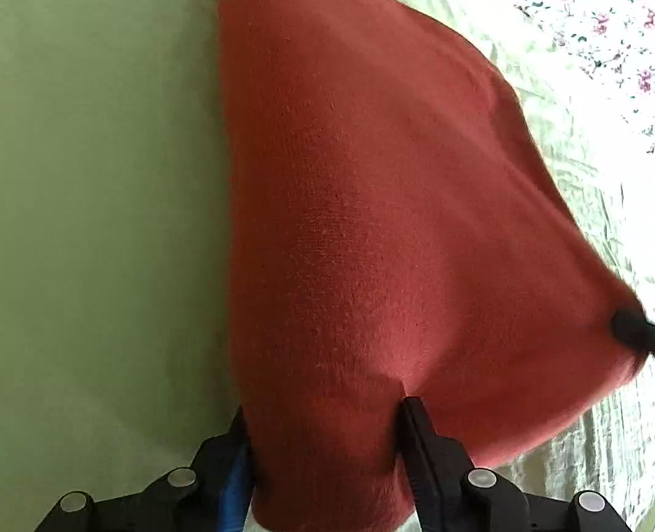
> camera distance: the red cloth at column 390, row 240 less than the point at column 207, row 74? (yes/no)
Yes
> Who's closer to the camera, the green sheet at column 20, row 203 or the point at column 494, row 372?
The green sheet at column 20, row 203, it seems.
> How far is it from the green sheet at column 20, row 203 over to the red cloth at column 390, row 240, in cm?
My estimate is 12.7 cm.
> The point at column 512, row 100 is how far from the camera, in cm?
23.1 cm or so.
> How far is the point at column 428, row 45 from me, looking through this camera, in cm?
Estimated at 20.7 cm.
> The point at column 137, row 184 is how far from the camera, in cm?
12.3 cm from the camera.
